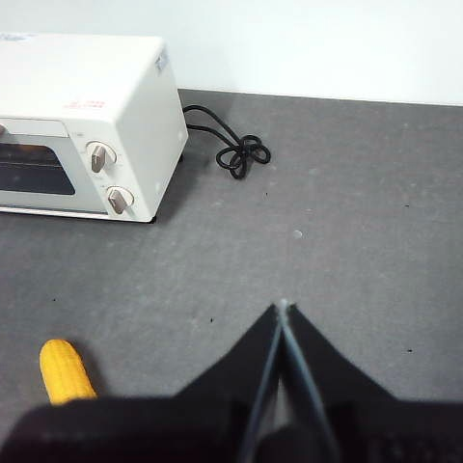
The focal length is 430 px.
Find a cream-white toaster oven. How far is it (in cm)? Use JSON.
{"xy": [79, 134], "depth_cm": 51.8}
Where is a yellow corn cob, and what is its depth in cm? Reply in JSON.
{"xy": [67, 381], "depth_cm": 46.8}
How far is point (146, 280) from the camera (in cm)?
59.7
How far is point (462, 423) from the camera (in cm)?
5.5
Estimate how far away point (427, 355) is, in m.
0.521
